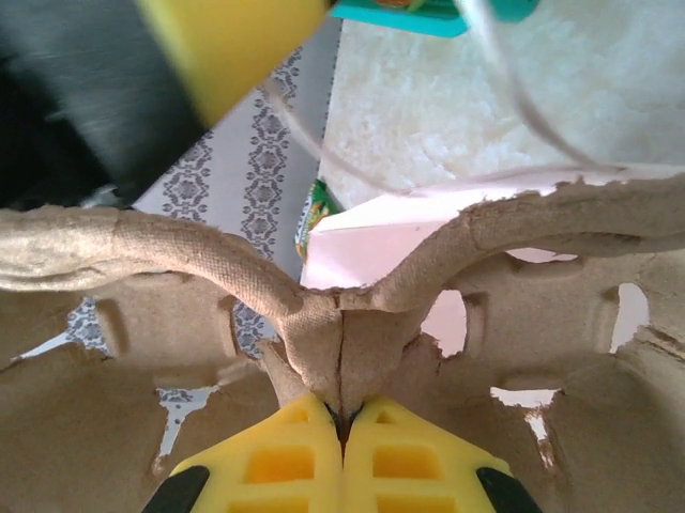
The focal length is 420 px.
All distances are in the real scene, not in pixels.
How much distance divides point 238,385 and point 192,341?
0.018 m

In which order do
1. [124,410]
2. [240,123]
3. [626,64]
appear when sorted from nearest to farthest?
[124,410]
[626,64]
[240,123]

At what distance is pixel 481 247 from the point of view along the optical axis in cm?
7.2

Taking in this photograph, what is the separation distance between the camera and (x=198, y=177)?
67.3cm

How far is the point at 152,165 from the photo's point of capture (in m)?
0.108

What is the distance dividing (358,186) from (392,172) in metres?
0.078

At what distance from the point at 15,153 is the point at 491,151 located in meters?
0.417

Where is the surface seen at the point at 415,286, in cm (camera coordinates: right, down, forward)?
(1.3, 0.5, 7.5)

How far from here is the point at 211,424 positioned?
11.7 centimetres

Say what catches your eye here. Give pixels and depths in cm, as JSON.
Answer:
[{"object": "brown pulp carrier", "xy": [353, 332], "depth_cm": 8.3}]

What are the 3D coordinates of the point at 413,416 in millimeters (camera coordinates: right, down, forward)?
(14, 30, 80)

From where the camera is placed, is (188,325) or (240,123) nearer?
(188,325)

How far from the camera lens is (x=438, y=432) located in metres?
0.073

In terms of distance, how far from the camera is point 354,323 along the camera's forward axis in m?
0.082

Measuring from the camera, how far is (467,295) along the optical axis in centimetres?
9.5

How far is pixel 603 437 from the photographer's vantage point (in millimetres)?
107

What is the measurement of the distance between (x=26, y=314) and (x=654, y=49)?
41.7 centimetres

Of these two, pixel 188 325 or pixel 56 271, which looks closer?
pixel 56 271
